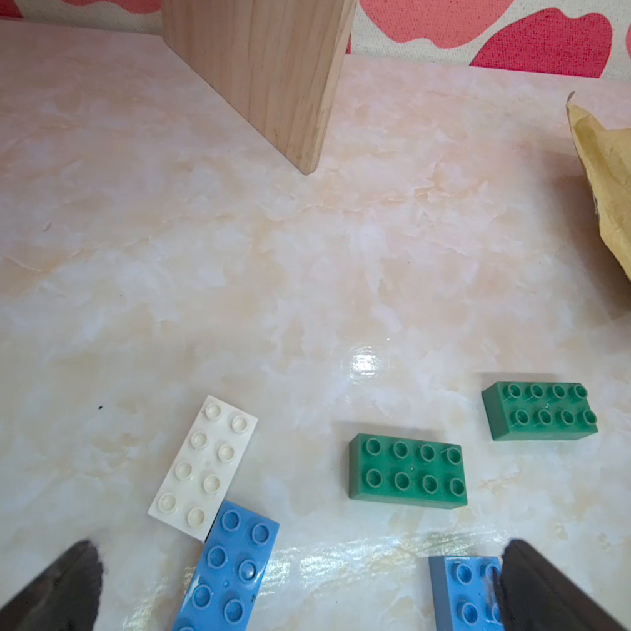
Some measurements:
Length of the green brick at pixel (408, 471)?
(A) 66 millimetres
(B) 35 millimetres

A

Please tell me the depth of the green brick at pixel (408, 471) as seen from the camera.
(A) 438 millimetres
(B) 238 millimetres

B

